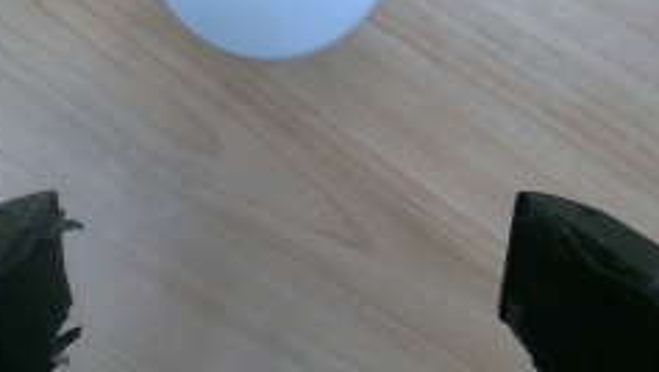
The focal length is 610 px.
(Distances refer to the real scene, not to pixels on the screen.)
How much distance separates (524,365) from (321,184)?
0.082 m

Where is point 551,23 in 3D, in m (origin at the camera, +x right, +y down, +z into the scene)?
(0.052, -0.039, 0.155)

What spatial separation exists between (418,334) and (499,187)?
0.157 ft

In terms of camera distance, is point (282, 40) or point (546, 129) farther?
point (546, 129)

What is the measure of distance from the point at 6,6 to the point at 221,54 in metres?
0.054

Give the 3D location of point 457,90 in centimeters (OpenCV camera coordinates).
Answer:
(3.1, -2.4, 15.8)

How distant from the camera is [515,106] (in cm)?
16.1

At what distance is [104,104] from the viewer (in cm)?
14.9

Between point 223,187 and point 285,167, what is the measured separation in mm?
17

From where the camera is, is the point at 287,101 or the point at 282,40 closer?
the point at 282,40

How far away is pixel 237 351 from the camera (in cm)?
17.6

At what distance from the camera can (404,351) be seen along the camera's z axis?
0.181 metres

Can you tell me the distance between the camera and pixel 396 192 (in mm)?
165

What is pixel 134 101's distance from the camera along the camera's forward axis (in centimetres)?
15.0

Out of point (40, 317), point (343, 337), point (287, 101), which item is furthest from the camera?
point (343, 337)

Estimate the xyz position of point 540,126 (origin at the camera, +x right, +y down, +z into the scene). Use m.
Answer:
(0.053, -0.015, 0.163)

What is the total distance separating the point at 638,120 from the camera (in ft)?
0.543

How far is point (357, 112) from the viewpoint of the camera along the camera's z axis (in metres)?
0.157

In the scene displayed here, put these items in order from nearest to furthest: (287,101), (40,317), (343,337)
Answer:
(40,317) → (287,101) → (343,337)

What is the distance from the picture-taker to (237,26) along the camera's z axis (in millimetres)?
96

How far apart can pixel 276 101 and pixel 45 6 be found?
0.062m

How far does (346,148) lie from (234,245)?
0.040 meters

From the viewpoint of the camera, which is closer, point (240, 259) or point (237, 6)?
point (237, 6)
